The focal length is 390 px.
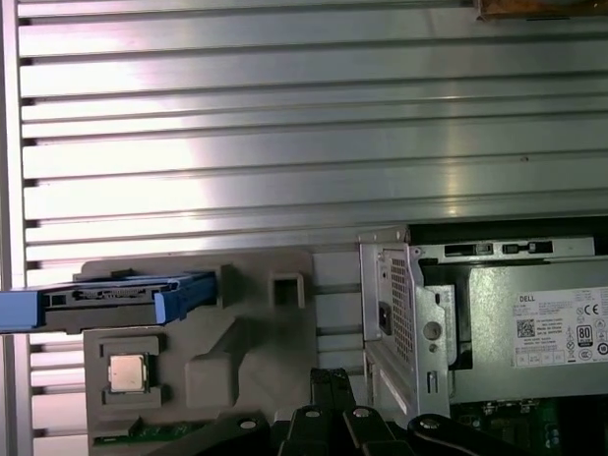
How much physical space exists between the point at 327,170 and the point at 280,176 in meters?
0.04

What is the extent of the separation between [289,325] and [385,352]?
9.3 centimetres

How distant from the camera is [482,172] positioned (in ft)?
1.25

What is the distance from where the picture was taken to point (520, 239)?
209 millimetres

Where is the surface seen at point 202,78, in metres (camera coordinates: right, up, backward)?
(-0.099, 0.146, -0.381)

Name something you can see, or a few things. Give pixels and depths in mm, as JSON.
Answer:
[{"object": "disk", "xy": [108, 297], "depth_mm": 221}, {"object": "small square silver processor chip", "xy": [127, 370], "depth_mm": 348}]

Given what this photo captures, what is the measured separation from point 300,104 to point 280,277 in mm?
172

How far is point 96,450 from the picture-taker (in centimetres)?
35.4

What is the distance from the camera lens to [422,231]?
0.21 meters

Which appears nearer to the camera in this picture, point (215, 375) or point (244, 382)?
point (215, 375)

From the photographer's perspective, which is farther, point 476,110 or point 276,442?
point 476,110

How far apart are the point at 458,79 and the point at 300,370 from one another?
324mm

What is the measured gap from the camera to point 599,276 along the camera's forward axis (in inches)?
8.60

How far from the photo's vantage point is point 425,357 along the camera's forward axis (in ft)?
0.66

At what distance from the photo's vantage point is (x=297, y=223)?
37.6 cm

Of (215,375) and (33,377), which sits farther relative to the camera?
(33,377)

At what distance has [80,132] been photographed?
378mm

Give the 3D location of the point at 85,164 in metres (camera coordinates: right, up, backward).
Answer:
(-0.212, 0.061, -0.376)
